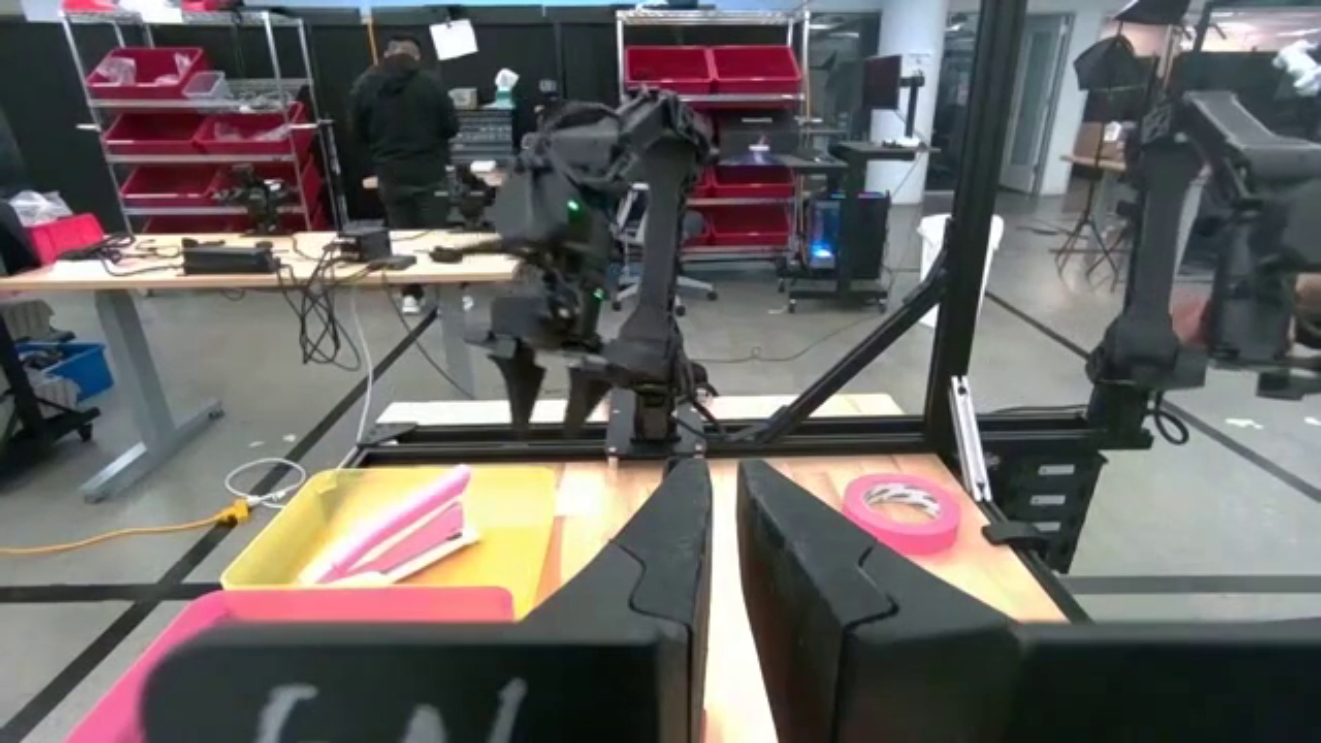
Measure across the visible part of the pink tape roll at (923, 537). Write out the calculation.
Actual size ≈ 11.6 cm
Opposite edges: (842, 504), (958, 523)
Apparent size = √((958 − 842)² + (523 − 504)²) = 118 px
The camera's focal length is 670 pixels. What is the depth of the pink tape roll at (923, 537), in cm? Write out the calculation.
Depth = focal length × actual size ÷ apparent size = 670 × 11.6 ÷ 118 = 65.9 cm
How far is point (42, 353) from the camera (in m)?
2.806
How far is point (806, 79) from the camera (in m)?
3.651
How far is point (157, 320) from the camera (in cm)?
401.8
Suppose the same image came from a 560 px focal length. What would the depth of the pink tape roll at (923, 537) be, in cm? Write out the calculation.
Depth = focal length × actual size ÷ apparent size = 560 × 11.6 ÷ 118 = 55.1 cm
